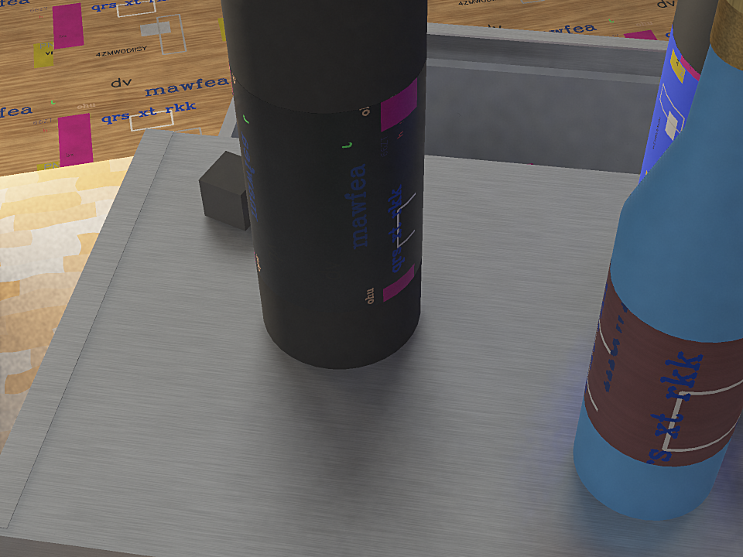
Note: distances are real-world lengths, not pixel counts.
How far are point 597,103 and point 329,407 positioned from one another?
13.04 inches

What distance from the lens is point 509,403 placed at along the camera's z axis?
0.505 m

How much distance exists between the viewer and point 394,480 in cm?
47.9

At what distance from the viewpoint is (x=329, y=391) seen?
512mm

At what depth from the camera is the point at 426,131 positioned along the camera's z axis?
30.55 inches

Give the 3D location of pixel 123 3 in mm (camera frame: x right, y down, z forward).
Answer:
(-541, -600, 2475)

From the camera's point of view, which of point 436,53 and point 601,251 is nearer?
point 601,251

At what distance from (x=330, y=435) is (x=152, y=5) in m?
2.132

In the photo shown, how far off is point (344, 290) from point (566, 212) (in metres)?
0.160

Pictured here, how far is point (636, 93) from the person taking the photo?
726 mm

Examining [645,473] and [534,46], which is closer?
[645,473]

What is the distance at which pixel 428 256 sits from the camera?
0.567 m

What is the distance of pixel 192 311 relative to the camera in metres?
0.545

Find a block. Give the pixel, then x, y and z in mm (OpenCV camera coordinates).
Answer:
[226, 192], at (-73, -43, 567)

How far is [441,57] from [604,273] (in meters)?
0.240

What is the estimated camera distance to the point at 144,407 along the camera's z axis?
0.507 metres

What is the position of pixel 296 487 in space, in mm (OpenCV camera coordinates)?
(-31, 88, 478)
